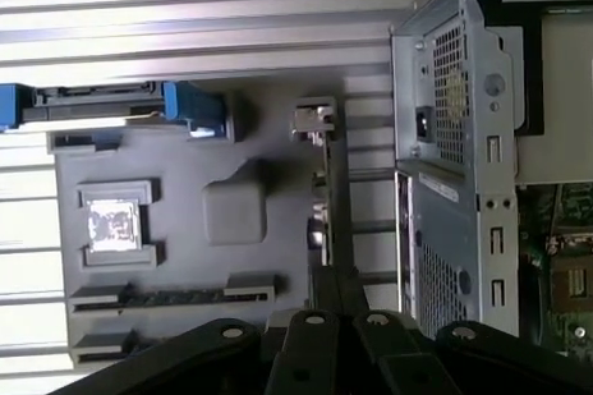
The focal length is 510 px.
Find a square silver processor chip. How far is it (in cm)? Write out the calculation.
Location: (113, 217)
Edge pixels: (111, 200), (116, 251)
Apparent span = sqrt((116 - 111)^2 + (251 - 200)^2) = 51 px
True span: about 3.7 cm
Depth = focal length * true span / apparent span = 510 * 3.7 / 51 = 37.0 cm
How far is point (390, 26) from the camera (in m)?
0.373
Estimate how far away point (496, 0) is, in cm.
21.1
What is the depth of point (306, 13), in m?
0.377
